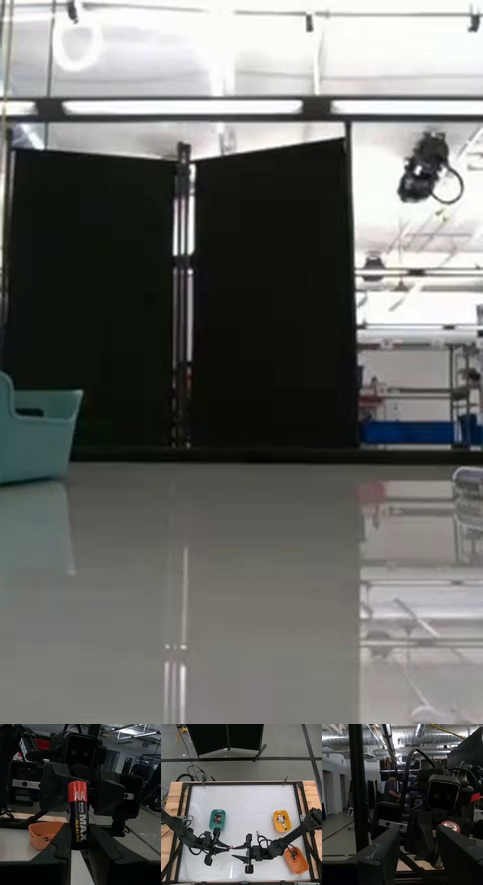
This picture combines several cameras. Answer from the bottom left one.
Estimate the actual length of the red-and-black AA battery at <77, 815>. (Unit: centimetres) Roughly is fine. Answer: approx. 5 cm
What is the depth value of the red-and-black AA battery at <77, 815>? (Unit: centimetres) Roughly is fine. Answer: approx. 10 cm
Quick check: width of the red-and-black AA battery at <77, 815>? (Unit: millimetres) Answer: approx. 14 mm
